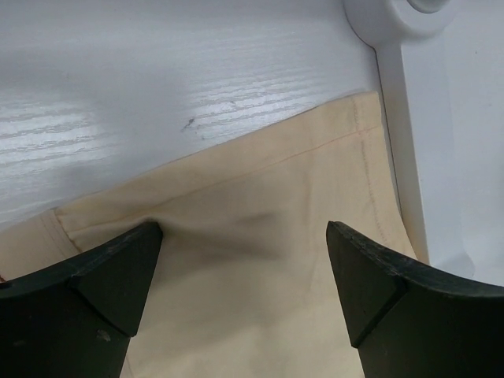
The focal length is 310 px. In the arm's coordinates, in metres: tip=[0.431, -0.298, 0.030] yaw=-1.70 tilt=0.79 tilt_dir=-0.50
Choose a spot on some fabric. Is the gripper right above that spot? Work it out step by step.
Fabric: pixel (259, 237)
Spot straight below the gripper: (232, 219)
Gap right in the picture ≈ 0.016 m
Gap up in the picture ≈ -0.013 m
Picture right, in the arm's axes = (cos(yaw), sin(yaw)) = (cos(-1.70), sin(-1.70)) = (-0.129, -0.992)
Picture up, in the arm's axes = (-sin(yaw), cos(yaw)) = (0.992, -0.129)
Move = gap right * picture right + gap up * picture up = 0.016 * (-0.129, -0.992) + (-0.013) * (0.992, -0.129) = (-0.015, -0.014) m
Target = tip + move = (0.431, -0.298) + (-0.015, -0.014) = (0.416, -0.312) m
Length of the move = sqrt((-0.015)^2 + (-0.014)^2) = 0.021 m
Lined up (within 0.02 m)? 0.021 >= 0.02, so no
